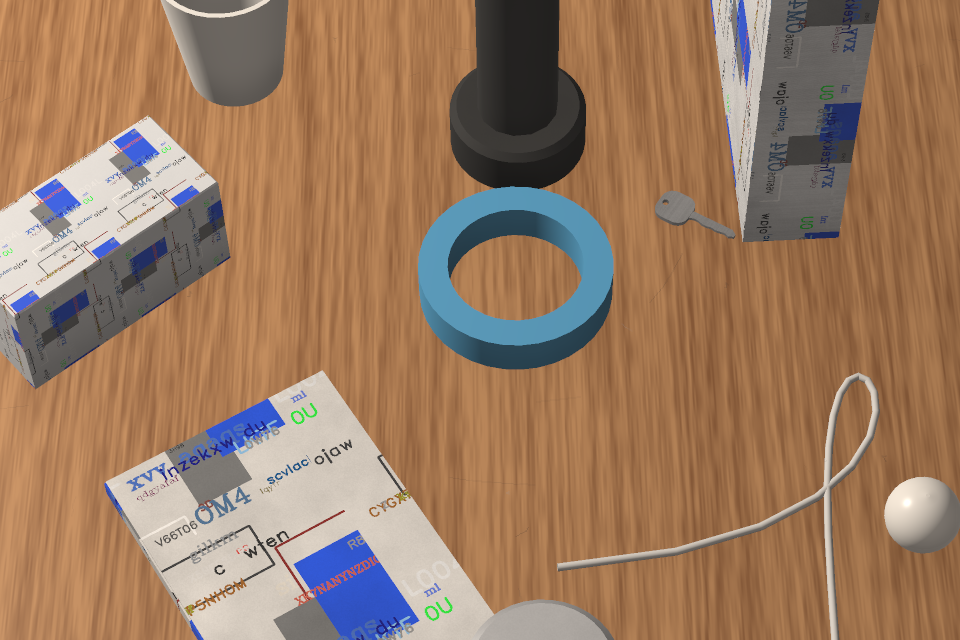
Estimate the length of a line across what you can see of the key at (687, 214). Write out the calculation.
Actual size: about 5.0 cm
Edges: (659, 200), (734, 237)
Size in pixels = sqrt((734 - 659)^2 + (237 - 200)^2) = 84 px
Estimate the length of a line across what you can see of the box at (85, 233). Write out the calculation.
Actual size: about 9.3 cm
Edges: (49, 179), (142, 316)
Size in pixels = sqrt((142 - 49)^2 + (316 - 179)^2) = 166 px
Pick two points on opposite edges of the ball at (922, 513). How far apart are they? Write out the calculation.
Actual size: about 3.9 cm
Edges: (922, 477), (922, 552)
Size in pixels = 552 - 477 = 75 px
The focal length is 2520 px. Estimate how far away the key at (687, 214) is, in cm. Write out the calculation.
Depth = focal length * actual size / size in pixels = 2520 * 5.0 / 84 = 150.0 cm
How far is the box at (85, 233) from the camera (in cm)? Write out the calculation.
Depth = focal length * actual size / size in pixels = 2520 * 9.3 / 166 = 141.2 cm
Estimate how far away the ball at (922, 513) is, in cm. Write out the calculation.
Depth = focal length * actual size / size in pixels = 2520 * 3.9 / 75 = 131.0 cm
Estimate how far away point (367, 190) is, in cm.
146.5
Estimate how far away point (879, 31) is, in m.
1.528
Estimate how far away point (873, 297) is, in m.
1.417
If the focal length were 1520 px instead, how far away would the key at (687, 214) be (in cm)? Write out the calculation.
Depth = focal length * actual size / size in pixels = 1520 * 5.0 / 84 = 90.5 cm
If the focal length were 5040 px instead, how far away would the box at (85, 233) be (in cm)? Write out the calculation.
Depth = focal length * actual size / size in pixels = 5040 * 9.3 / 166 = 282.4 cm
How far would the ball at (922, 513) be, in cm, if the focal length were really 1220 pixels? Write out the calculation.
Depth = focal length * actual size / size in pixels = 1220 * 3.9 / 75 = 63.4 cm
